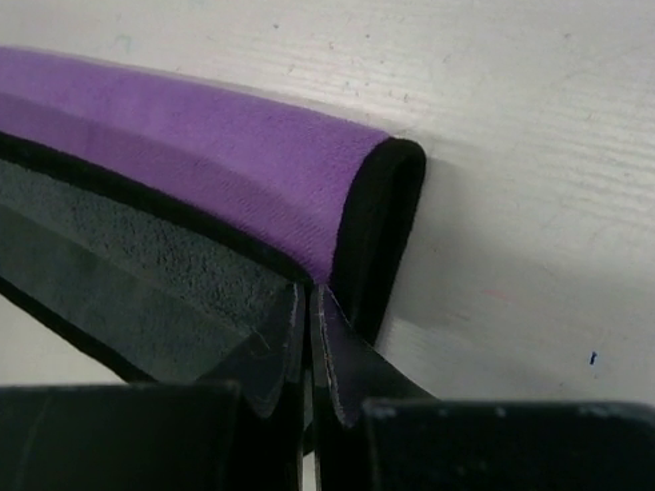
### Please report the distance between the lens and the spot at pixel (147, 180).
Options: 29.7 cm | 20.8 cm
20.8 cm

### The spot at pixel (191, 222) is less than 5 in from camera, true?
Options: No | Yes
No

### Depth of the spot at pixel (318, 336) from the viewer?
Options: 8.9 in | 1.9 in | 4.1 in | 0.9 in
4.1 in

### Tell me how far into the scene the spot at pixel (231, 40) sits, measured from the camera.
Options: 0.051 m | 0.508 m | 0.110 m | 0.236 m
0.236 m

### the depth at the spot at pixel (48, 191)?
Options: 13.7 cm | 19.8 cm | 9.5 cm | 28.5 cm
19.8 cm

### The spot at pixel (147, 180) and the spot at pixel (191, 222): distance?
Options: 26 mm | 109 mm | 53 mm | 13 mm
53 mm

